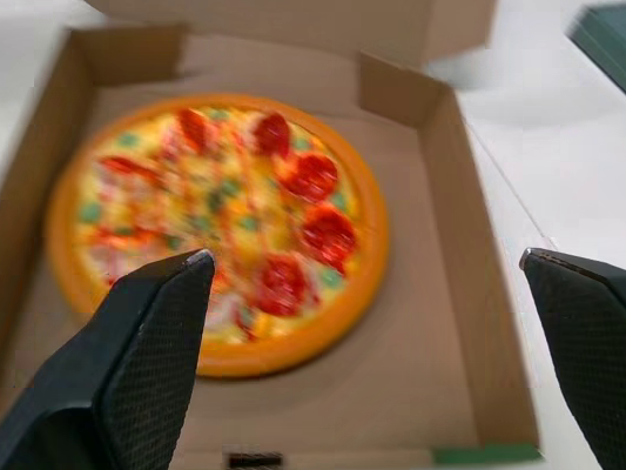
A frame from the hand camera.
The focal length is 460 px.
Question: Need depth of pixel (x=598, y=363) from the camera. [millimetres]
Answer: 74 mm

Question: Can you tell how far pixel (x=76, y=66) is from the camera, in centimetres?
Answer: 27.3 cm

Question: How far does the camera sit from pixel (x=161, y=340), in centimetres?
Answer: 7.3 cm

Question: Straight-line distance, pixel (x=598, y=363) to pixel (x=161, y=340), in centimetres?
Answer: 7.1 cm

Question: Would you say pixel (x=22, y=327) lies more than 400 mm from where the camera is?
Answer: No

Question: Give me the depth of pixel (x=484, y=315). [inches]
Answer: 8.9 in

